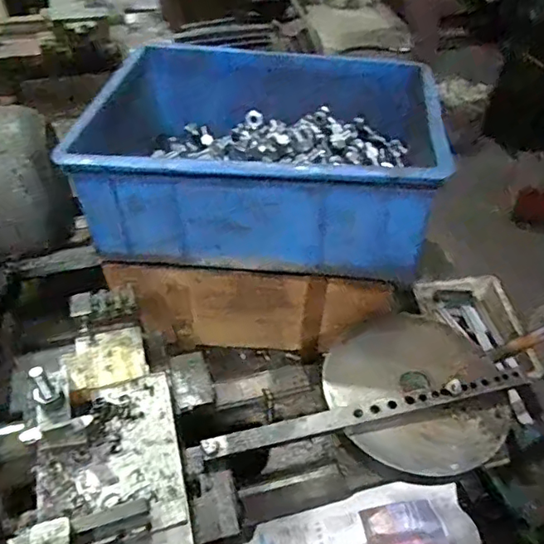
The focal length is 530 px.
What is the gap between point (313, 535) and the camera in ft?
1.80

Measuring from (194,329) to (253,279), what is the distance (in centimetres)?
12.3

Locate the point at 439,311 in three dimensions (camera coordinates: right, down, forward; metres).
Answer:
(0.239, 0.056, 0.765)

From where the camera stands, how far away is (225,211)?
576 millimetres

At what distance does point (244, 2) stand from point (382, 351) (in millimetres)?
964

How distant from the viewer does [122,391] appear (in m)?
0.48

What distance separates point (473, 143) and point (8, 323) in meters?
2.22

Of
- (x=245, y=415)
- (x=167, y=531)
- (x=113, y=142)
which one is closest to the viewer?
(x=167, y=531)

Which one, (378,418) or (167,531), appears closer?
(167,531)

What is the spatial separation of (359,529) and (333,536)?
0.092ft

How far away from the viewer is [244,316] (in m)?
0.70

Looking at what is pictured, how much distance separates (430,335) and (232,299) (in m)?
0.24

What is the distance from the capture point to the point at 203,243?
2.017 ft

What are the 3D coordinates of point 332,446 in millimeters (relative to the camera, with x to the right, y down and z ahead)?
(62, 177, 543)

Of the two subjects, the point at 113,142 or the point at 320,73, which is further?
the point at 113,142

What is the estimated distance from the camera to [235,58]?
74.3 cm

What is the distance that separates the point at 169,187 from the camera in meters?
0.56

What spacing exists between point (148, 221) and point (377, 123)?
353mm

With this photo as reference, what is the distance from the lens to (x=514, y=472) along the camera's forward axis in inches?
24.78

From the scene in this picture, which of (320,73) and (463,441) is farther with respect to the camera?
(320,73)

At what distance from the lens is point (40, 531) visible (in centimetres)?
36.3

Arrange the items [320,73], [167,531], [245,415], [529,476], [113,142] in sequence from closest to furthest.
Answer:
[167,531], [245,415], [529,476], [320,73], [113,142]

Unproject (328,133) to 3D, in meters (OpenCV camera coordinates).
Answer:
(0.075, -0.184, 0.709)
